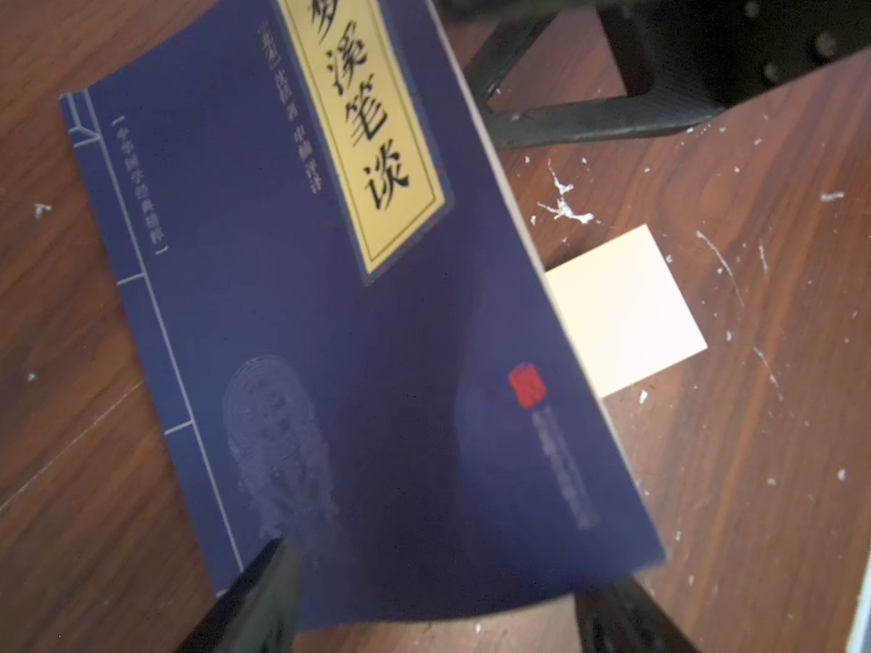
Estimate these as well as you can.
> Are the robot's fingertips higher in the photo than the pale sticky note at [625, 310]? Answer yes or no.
No.
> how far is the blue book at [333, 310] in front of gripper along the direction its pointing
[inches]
1.5 in more.
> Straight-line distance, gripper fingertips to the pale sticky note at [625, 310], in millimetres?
I'd put it at 127 mm.
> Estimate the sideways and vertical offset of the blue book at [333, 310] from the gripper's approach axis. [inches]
The gripper should go 1.1 in left and 1.3 in up.
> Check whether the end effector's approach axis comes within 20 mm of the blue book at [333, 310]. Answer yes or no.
No
